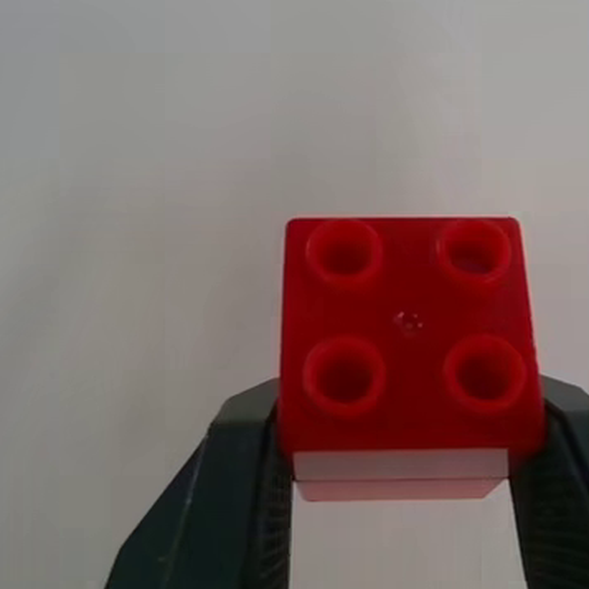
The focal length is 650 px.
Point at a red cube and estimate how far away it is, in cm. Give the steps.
Position in the image: (406, 330)
Opposite edges: (282, 335), (532, 335)
Size in pixels = 532 − 282 = 250 px
Physical size ≈ 3.1 cm
Distance = focal length × physical size / size in pixels = 650 × 3.1 / 250 = 8.1 cm
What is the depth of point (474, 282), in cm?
8.1
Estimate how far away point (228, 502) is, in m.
0.065
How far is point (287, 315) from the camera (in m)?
0.081
